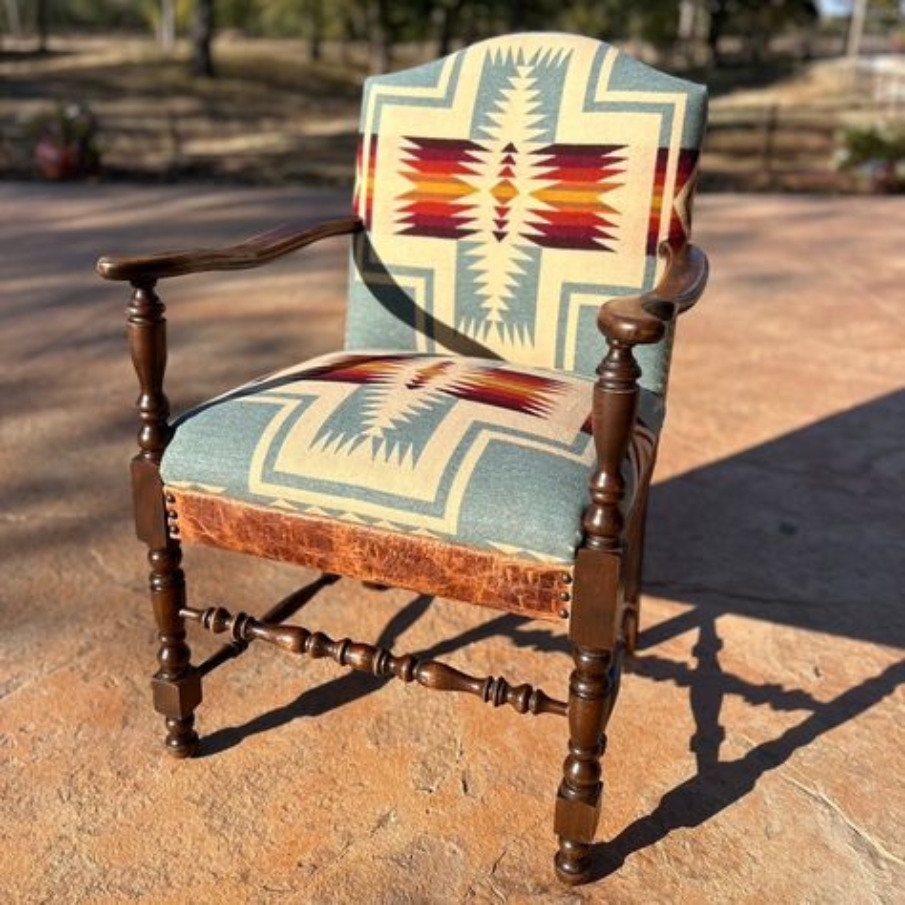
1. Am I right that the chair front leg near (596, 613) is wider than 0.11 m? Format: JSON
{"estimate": false}
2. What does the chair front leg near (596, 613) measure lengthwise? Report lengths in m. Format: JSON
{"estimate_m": 0.62}
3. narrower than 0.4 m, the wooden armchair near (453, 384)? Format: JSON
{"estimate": false}
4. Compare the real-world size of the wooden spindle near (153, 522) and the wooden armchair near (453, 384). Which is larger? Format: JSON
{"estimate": "wooden armchair"}
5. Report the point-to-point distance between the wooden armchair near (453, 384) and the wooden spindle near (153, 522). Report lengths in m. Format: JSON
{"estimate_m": 0.42}
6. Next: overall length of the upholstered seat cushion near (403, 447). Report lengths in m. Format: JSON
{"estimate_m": 0.58}
